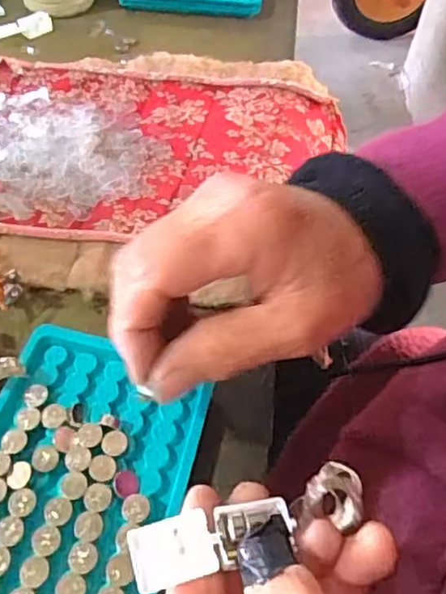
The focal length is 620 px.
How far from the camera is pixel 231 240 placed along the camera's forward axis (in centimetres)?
22.5

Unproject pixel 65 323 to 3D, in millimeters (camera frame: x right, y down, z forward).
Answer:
(-86, 14, 334)

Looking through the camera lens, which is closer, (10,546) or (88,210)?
(10,546)

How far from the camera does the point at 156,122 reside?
42.7 centimetres

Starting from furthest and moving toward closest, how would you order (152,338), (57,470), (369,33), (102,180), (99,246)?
(369,33) > (102,180) > (99,246) > (57,470) > (152,338)

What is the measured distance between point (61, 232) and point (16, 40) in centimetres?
24.8

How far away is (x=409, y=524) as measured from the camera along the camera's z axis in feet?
1.18

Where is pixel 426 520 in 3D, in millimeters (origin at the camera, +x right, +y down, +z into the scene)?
(107, 117, 356)

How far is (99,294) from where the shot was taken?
1.100ft

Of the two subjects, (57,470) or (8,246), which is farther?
(8,246)

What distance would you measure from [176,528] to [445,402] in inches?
9.49

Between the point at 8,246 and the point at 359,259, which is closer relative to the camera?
the point at 359,259

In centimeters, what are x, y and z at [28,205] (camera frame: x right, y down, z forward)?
(-12.1, -5.6, 37.1)

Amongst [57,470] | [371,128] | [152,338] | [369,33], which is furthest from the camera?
[369,33]

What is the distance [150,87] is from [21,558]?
0.33 meters

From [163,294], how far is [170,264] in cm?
1.2

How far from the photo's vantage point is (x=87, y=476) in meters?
0.27

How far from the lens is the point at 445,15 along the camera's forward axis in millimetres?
1387

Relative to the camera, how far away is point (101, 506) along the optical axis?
0.26 meters

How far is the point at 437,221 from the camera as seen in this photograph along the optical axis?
273 mm

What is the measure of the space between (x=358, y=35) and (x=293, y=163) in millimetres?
1596

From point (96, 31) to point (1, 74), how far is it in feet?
0.36

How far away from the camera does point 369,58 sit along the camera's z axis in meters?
1.78
